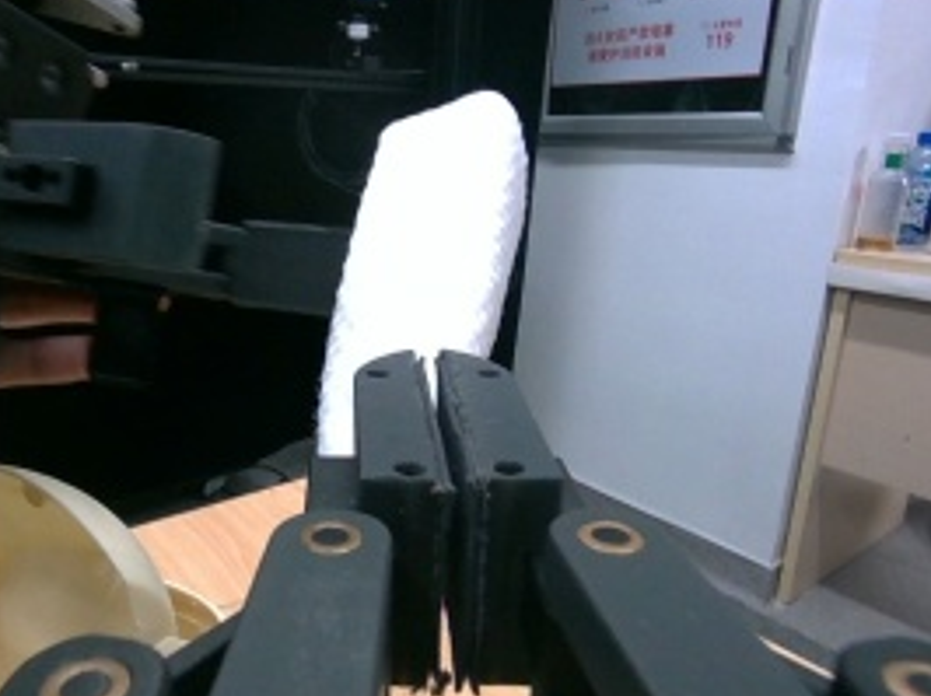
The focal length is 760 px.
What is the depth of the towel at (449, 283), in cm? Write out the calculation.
Actual size ≈ 3.0 cm
Endpoints: (348, 259), (505, 297)
Size in the image = √((505 - 348)² + (297 - 259)²) = 162 px
Depth = focal length × actual size / size in the image = 760 × 3.0 / 162 = 14.1 cm
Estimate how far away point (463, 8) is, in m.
1.628
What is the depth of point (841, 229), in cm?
135.8
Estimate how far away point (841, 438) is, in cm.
140.5
